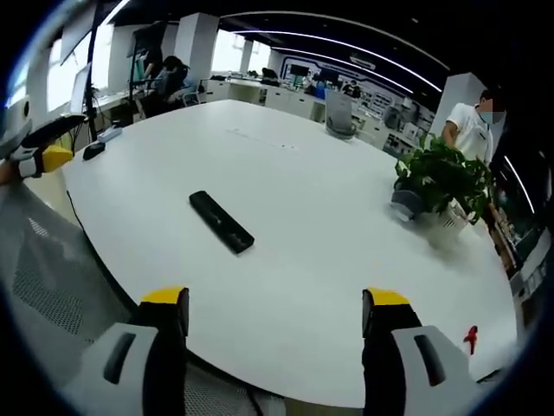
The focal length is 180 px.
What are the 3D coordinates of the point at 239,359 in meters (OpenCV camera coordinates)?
(-0.042, 0.175, 0.158)

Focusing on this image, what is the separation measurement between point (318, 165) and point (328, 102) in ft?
3.717

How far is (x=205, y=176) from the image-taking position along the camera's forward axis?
1.311 ft

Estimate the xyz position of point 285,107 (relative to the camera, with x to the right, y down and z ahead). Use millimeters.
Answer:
(152, -1510, 2434)

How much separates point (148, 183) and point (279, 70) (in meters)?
6.436

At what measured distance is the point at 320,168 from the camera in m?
0.541

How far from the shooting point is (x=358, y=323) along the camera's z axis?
212 millimetres

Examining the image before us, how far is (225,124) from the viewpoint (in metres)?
0.693

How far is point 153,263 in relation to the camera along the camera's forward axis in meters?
0.222

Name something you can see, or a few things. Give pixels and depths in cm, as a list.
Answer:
- white table [329, 261]: 29.3 cm
- remote control [222, 221]: 29.4 cm

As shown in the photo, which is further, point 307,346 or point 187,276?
point 187,276

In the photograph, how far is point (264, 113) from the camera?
944 millimetres

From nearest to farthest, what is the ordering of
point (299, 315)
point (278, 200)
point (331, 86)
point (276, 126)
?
1. point (299, 315)
2. point (278, 200)
3. point (276, 126)
4. point (331, 86)

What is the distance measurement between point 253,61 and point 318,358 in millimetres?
6414

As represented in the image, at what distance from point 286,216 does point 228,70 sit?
5469mm

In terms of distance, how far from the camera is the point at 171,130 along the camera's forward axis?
0.584m

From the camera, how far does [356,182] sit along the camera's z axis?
53.0 cm

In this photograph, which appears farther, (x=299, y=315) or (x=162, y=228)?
(x=162, y=228)
